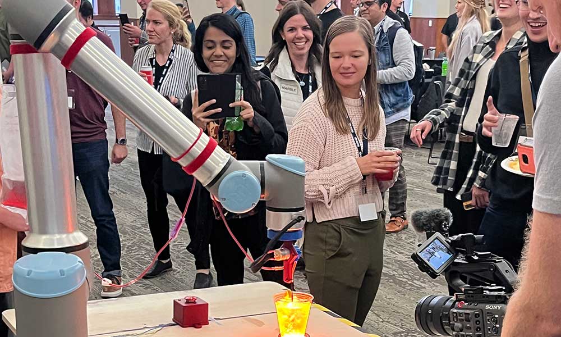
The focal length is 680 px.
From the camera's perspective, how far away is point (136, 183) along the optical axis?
21.4 ft

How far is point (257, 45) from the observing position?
11.7 m

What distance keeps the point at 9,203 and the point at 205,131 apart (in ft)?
4.63

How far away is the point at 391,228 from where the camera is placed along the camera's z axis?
489 cm

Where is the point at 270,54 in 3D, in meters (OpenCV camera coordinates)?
(-0.06, -0.63, 3.79)

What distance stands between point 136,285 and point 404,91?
2304mm

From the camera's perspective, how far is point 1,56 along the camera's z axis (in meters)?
3.64

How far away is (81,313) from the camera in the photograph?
88cm

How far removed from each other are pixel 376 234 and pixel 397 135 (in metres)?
2.45

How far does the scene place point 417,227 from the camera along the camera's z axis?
6.81 ft

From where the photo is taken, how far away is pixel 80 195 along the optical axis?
6.12 meters

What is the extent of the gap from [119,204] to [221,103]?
125 inches

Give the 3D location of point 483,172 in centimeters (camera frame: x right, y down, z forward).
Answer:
(87, 2, 292)

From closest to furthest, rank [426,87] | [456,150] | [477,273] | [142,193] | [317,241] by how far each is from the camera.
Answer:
[477,273]
[317,241]
[456,150]
[142,193]
[426,87]

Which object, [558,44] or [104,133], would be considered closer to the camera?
[558,44]

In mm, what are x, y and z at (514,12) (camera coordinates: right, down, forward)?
(1039, -693, 3041)

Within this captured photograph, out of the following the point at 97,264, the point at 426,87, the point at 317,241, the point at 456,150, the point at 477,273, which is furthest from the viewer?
the point at 426,87

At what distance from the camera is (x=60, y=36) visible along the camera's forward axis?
2.82ft

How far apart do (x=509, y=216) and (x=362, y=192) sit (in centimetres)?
59

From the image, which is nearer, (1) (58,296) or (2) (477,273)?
(1) (58,296)

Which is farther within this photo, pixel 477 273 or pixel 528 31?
pixel 528 31

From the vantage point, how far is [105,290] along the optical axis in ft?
12.1

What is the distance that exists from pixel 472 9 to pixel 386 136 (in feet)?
3.38
